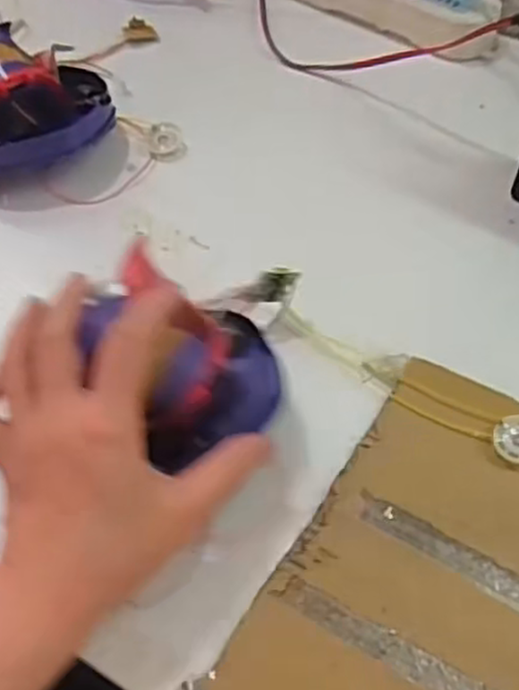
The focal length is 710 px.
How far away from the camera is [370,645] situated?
0.30 metres

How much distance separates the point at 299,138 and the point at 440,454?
27.5 cm

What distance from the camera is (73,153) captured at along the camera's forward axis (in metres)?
0.49

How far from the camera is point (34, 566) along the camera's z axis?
27.6 centimetres

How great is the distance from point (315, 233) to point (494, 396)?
0.17 metres

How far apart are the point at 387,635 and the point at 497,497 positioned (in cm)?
9.0

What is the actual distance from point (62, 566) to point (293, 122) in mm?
378

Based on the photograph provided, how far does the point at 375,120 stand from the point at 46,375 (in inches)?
13.05

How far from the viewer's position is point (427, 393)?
382 millimetres

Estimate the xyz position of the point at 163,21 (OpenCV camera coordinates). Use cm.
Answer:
(-7.8, -25.7, 61.1)

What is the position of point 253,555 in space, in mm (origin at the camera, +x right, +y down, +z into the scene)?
(-3, 102, 334)

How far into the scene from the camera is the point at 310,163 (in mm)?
521

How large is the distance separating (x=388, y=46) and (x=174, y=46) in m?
0.16

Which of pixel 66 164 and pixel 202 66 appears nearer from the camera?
pixel 66 164

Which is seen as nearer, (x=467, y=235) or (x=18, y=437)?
(x=18, y=437)

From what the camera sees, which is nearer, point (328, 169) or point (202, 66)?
point (328, 169)

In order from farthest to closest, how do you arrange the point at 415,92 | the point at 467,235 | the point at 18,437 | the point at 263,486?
the point at 415,92 → the point at 467,235 → the point at 263,486 → the point at 18,437

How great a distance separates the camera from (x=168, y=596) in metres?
0.32

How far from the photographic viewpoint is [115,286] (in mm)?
363

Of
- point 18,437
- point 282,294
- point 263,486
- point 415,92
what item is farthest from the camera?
point 415,92

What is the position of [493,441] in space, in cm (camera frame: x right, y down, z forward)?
(11.9, 4.9, 35.9)

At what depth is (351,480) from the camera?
0.35 m

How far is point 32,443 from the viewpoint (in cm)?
30.3
